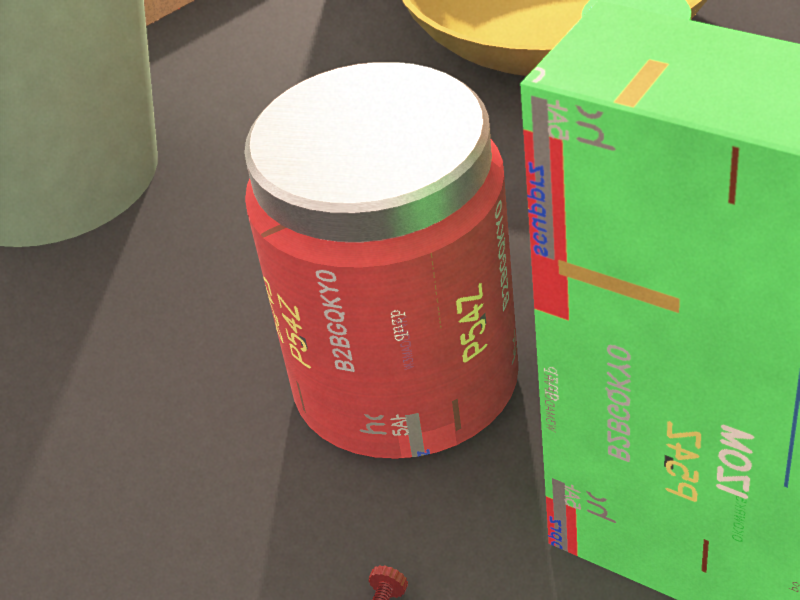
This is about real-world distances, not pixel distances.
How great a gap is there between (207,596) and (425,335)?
109 millimetres

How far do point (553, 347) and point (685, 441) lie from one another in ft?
0.140

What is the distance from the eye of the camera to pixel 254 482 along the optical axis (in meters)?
0.451

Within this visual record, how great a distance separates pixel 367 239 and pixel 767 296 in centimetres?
12.5

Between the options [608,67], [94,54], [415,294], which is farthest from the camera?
[94,54]

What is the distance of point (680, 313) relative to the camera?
31.7 centimetres

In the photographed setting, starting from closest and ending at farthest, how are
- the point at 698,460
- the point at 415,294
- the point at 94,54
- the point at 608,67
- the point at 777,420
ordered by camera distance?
the point at 608,67
the point at 777,420
the point at 698,460
the point at 415,294
the point at 94,54

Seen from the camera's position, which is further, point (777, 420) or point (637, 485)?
point (637, 485)

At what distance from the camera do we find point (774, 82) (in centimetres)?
28.7

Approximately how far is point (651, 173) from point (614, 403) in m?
0.082

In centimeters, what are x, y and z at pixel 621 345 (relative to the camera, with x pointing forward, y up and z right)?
(33.7, -1.2, 5.7)

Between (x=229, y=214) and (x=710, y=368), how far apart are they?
0.284m

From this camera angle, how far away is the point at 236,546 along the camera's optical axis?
432mm

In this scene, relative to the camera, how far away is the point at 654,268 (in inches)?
12.31

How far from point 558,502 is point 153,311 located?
0.198 m

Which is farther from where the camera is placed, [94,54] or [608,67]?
[94,54]

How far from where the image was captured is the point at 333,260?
386mm

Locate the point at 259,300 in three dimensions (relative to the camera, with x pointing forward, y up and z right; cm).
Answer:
(51.8, 0.0, -5.5)

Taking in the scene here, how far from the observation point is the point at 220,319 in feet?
1.681

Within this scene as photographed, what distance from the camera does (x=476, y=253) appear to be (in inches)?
15.69

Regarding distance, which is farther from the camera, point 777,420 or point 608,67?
point 777,420

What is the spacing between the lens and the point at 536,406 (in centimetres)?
46.1

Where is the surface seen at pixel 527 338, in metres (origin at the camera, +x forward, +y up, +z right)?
(0.486, -0.014, 0.047)
